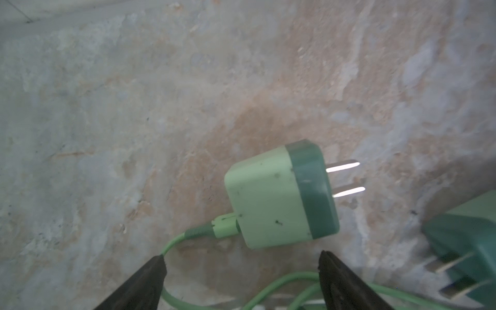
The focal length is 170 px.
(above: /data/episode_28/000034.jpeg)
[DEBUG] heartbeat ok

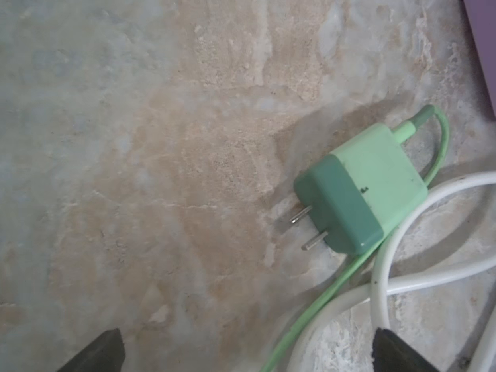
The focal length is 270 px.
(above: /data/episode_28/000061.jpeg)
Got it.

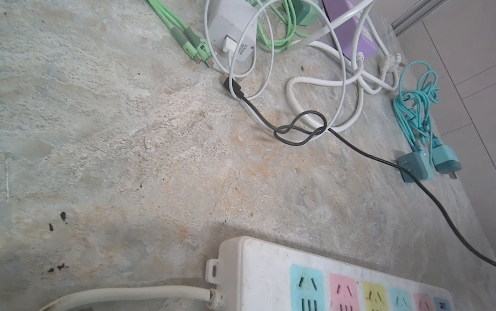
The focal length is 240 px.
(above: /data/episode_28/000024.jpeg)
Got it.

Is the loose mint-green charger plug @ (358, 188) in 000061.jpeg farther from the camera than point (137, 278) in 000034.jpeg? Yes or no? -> yes
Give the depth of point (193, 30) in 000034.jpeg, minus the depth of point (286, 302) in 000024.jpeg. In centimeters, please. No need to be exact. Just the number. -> -3
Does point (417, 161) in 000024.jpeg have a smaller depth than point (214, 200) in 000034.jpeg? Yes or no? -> no
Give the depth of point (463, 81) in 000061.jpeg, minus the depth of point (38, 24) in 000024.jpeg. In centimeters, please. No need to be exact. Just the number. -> 3
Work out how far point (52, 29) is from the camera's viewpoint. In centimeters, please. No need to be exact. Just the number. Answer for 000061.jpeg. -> 13
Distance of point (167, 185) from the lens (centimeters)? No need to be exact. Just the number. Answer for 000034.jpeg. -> 12
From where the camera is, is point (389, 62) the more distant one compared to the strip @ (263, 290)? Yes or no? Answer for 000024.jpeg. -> yes
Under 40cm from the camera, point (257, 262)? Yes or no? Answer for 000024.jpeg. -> yes
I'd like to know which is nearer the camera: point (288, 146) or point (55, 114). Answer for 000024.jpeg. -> point (55, 114)
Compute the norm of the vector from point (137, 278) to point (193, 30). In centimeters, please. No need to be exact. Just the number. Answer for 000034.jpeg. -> 15
